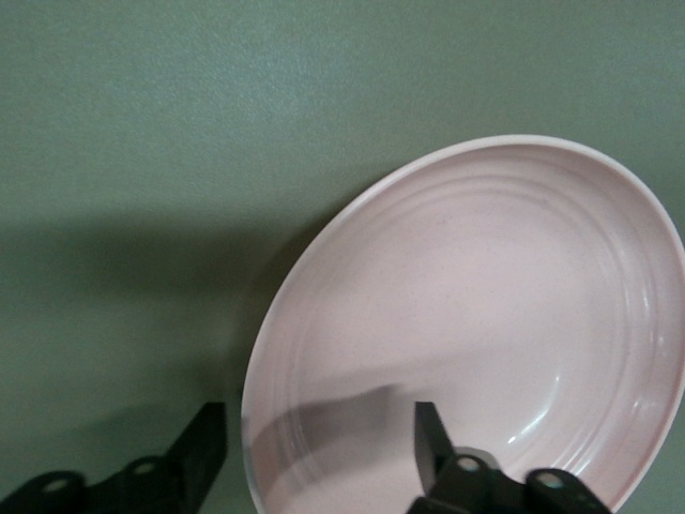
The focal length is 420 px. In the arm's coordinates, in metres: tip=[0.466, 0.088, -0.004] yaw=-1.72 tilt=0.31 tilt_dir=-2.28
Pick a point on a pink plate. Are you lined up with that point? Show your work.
Pink plate: at (500, 284)
Spot straight below the gripper: (319, 418)
Error right in the image ≈ 0.078 m
Error up in the image ≈ 0.048 m
Image right, in the arm's axes = (cos(yaw), sin(yaw)) = (cos(-1.72), sin(-1.72)) = (-0.149, -0.989)
Image up, in the arm's axes = (-sin(yaw), cos(yaw)) = (0.989, -0.149)
Move = error right · image right + error up · image up = 0.078 · (-0.149, -0.989) + 0.048 · (0.989, -0.149) = (0.036, -0.084) m
Target = tip + move = (0.466, 0.088) + (0.036, -0.084) = (0.502, 0.004) m
Length of the move = √(0.036² + (-0.084)²) = 0.091 m
Lined up (within 0.02 m)? 0.091 ≥ 0.02, so no
